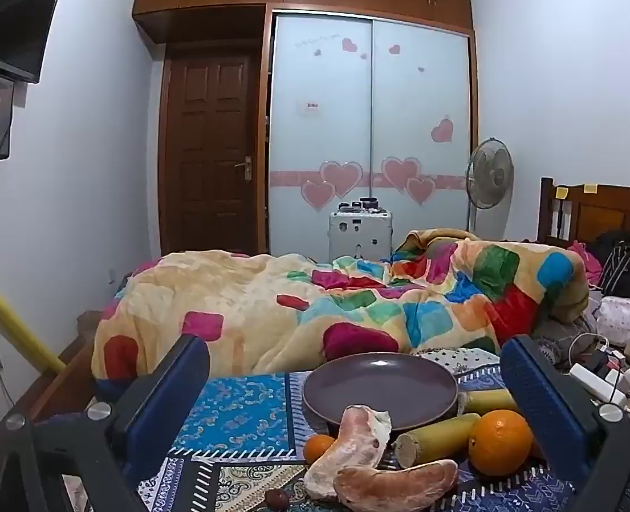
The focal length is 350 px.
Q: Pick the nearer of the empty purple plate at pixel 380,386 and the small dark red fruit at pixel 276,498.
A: small dark red fruit
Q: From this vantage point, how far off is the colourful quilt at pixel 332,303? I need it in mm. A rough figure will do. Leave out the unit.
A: 801
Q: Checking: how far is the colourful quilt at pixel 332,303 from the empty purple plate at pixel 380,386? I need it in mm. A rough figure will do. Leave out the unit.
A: 364
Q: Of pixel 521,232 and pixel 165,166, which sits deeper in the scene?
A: pixel 165,166
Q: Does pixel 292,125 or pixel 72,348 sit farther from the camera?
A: pixel 292,125
